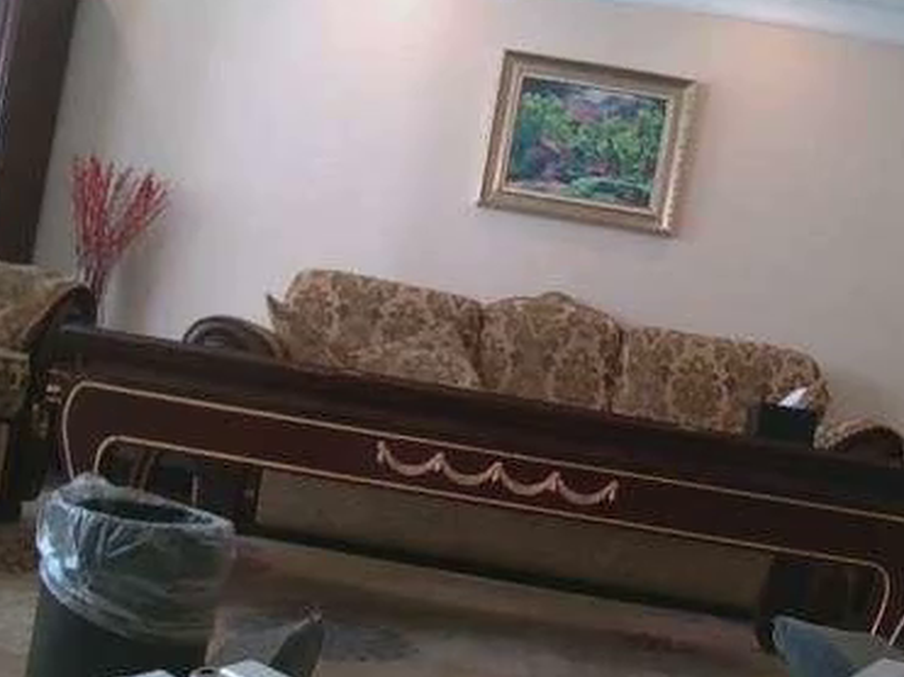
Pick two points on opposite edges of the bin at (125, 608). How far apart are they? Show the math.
Actual size ~ 21.1 cm
Endpoints: (38, 599), (215, 618)
Size in the image = sqrt((215 - 38)**2 + (618 - 599)**2) = 178 px
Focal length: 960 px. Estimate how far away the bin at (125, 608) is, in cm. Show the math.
Distance = focal length * actual size / size in the image = 960 * 21.1 / 178 = 113.8 cm
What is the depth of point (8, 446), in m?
2.401
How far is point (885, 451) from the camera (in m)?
2.849
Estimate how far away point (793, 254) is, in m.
3.870
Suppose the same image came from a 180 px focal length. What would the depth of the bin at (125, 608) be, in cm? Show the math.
Distance = focal length * actual size / size in the image = 180 * 21.1 / 178 = 21.3 cm
